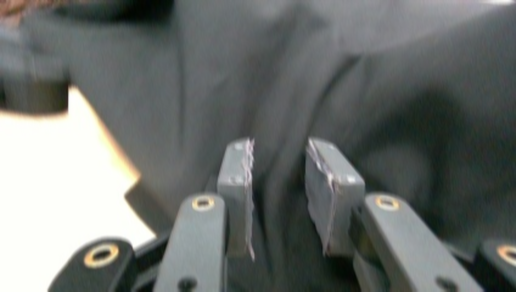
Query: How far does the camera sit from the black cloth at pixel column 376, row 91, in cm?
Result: 11.7
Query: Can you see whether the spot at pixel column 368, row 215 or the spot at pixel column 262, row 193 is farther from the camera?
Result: spot at pixel column 262, row 193
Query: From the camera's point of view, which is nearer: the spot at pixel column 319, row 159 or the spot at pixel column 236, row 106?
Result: spot at pixel column 319, row 159
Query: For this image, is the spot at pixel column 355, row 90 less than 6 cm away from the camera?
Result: no
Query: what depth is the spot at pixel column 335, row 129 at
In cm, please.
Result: 11.7
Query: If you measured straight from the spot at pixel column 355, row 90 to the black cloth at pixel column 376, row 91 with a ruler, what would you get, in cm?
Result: 0.9
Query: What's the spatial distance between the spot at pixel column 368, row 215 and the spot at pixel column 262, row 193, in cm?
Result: 5.3
